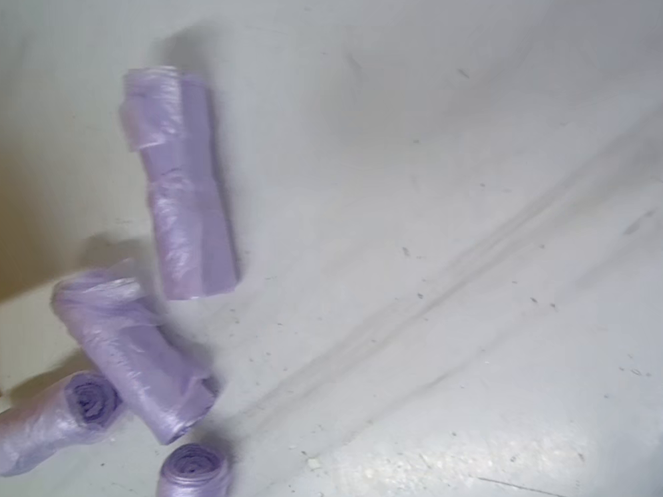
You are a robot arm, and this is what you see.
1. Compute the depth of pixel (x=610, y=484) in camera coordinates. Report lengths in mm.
~186 mm
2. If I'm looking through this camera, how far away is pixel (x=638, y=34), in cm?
~17.8 cm
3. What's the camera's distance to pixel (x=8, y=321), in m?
~0.342 m
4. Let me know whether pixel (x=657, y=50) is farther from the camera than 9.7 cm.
Yes
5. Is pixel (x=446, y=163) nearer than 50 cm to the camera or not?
Yes
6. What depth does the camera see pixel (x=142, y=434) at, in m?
~0.302 m
